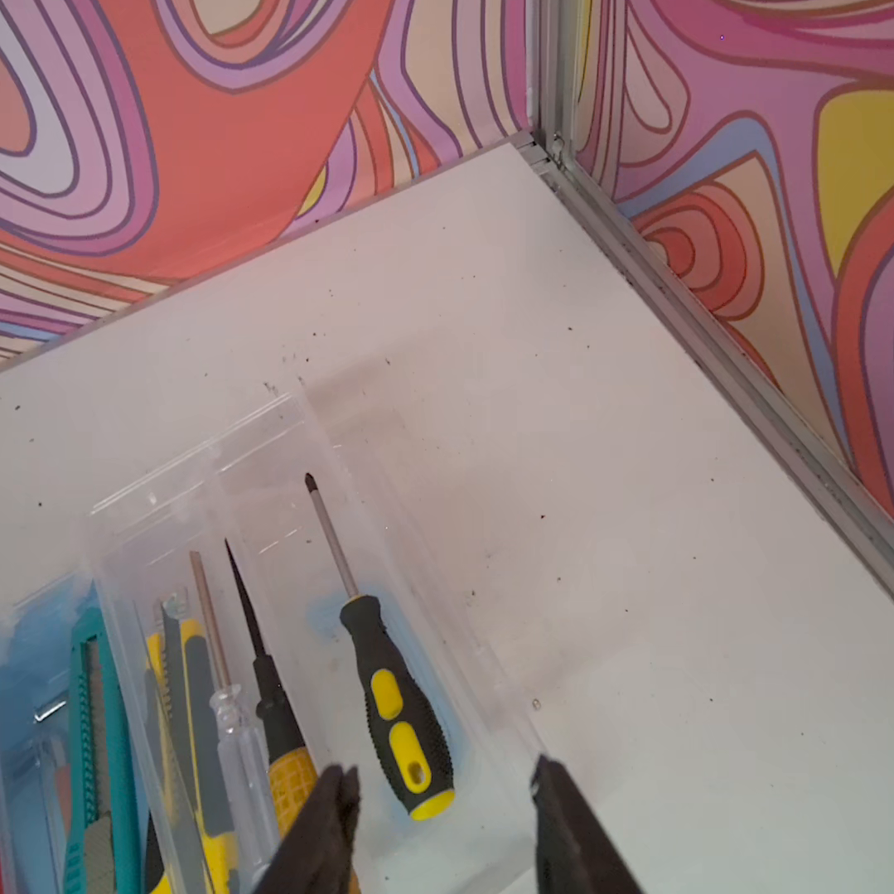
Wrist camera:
Q: Would the teal utility knife at <102, 886> sit on the right once the photo is rotated through 180 degrees?
A: yes
Q: The teal utility knife at <102, 886> would fall on which page of a book spread, right or left, if the image is printed as-is?
A: left
Q: If a printer prints this photo starting from its bottom edge, which of the black-and-yellow screwdriver at <406, 732> or the teal utility knife at <102, 886> gets printed first?
A: the teal utility knife
